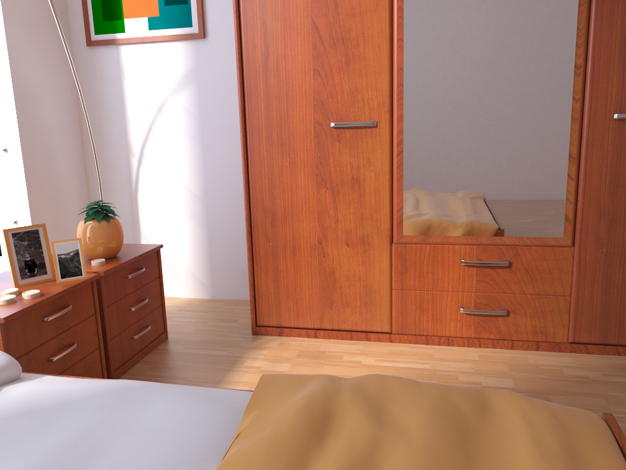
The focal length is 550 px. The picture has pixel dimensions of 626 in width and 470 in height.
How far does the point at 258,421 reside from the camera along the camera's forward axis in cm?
110

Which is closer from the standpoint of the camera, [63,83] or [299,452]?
[299,452]

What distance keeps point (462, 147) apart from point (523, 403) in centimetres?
117

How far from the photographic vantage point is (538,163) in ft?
6.69

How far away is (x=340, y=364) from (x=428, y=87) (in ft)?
3.62

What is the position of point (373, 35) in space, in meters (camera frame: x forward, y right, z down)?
(2.08, 0.23, -0.75)

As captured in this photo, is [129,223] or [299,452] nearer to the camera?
[299,452]

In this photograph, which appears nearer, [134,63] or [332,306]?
[332,306]

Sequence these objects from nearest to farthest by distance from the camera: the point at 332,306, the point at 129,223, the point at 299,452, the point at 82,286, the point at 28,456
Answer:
the point at 299,452
the point at 28,456
the point at 82,286
the point at 332,306
the point at 129,223

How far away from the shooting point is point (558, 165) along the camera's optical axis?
2.03m

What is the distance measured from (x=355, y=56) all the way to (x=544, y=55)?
677 millimetres

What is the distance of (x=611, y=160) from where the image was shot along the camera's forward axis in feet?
6.53

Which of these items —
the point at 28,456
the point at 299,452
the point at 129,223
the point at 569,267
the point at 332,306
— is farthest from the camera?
the point at 129,223

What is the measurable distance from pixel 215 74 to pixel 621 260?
6.45ft

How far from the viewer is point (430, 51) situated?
2042mm

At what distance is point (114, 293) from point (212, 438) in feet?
3.57

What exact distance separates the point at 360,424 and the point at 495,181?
1.31 meters

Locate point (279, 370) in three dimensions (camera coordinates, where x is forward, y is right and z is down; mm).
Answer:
(2088, -128, 515)

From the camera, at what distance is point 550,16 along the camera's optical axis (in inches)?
76.1

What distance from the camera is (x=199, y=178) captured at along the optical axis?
285 centimetres

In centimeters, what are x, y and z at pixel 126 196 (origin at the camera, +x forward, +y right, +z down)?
(296, -100, -21)

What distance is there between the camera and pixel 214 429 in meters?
1.12

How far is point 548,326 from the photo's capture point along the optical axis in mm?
2166
